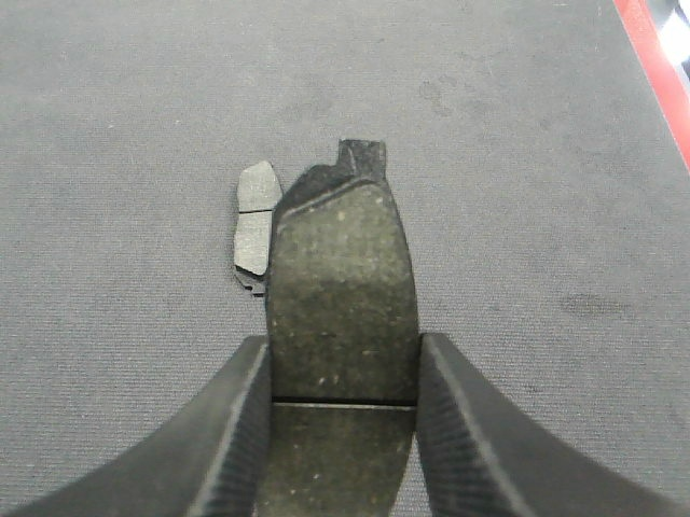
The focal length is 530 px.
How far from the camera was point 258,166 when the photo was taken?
0.410 meters

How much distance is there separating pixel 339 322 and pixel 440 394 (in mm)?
27

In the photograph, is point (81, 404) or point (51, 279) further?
point (51, 279)

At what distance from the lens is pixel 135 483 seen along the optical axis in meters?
0.068

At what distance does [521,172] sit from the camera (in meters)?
0.417

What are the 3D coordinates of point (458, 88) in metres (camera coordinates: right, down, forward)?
(0.102, -0.136, 0.471)

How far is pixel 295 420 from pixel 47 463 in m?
0.263

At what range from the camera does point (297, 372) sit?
116 millimetres

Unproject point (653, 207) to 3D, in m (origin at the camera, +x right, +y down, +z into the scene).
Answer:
(0.231, -0.026, 0.397)

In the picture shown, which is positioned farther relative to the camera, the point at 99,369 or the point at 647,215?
the point at 647,215

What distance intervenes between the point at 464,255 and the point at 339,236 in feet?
0.895

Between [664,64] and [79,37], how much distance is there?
1.804 feet

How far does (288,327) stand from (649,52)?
51.5 cm

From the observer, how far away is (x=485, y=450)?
75mm

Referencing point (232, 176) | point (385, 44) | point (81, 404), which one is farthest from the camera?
point (385, 44)

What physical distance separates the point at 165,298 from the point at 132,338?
1.30 inches

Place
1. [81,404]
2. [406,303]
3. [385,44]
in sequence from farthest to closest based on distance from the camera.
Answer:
[385,44] > [81,404] > [406,303]

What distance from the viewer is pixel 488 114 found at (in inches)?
17.82

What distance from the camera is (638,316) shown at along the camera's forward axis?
351mm

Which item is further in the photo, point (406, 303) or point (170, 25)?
point (170, 25)

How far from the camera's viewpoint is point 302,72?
1.603 ft

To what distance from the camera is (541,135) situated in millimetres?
438

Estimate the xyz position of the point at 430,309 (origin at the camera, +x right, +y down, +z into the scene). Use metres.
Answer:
(0.059, 0.046, 0.355)
